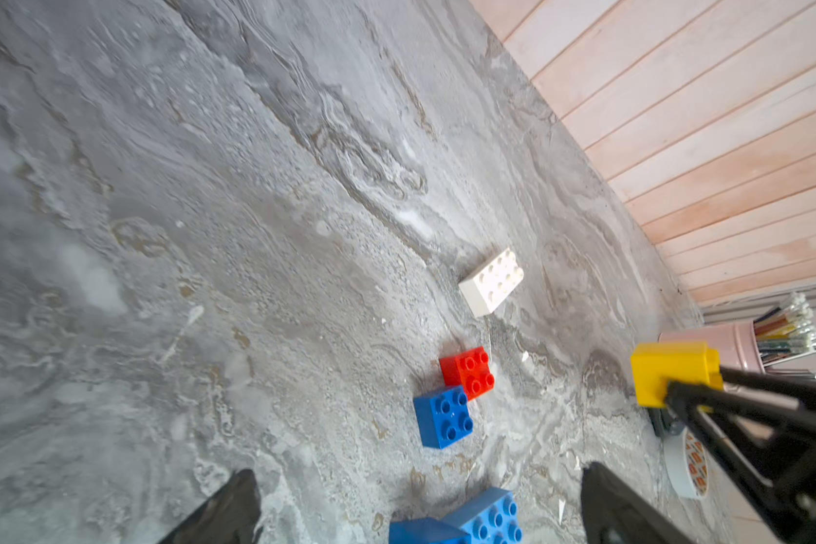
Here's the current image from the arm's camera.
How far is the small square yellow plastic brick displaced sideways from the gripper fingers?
right by 5.9 in

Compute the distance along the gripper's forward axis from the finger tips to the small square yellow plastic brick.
approx. 3.7 in

